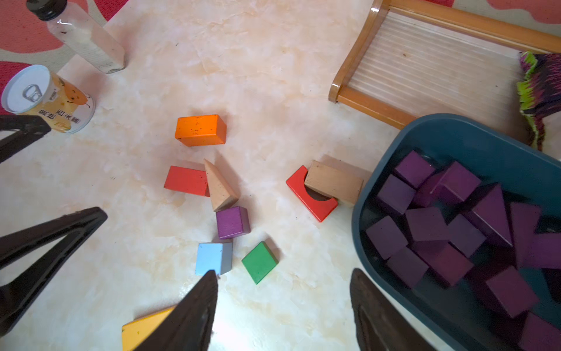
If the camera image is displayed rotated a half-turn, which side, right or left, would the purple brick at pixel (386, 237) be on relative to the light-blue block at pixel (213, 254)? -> left
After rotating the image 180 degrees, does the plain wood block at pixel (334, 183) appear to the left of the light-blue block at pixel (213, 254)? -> yes
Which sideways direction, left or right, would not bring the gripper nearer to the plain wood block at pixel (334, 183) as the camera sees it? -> left
